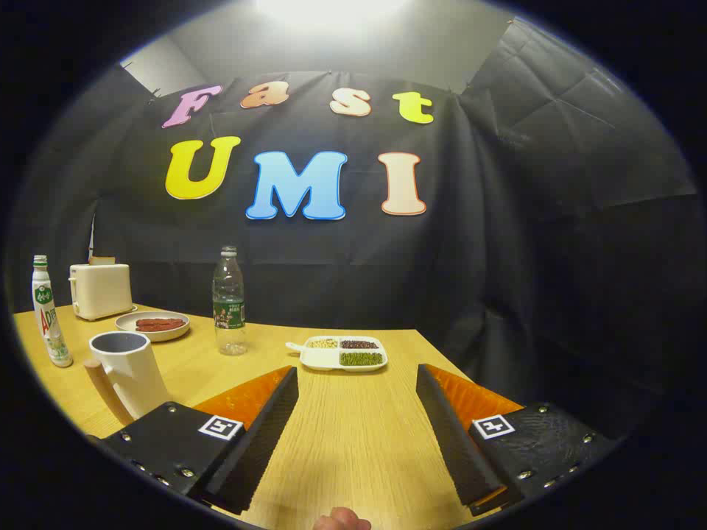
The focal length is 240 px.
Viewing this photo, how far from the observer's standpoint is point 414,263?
82.4 centimetres

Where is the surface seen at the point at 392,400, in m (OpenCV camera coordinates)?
(0.050, 0.205, 0.270)

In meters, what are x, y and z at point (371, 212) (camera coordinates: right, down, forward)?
(0.061, -0.208, 0.812)

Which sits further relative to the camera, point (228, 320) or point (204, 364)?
point (228, 320)

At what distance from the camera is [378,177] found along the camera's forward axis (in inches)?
32.36

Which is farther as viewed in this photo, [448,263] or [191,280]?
[448,263]

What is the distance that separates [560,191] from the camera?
0.494m

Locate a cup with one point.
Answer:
(127, 372)

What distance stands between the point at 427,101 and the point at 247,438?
1353 millimetres

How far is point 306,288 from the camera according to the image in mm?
766

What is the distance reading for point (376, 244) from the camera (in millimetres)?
808

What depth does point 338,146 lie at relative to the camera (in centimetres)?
80.8

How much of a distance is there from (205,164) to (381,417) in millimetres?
1016

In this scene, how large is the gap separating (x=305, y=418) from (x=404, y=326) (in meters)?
0.638

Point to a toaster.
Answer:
(100, 290)

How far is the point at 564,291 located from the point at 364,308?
2.120 ft

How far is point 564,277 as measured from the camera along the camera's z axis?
1.622 ft

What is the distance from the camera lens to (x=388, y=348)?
19.07 inches

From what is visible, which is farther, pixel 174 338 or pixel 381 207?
pixel 381 207
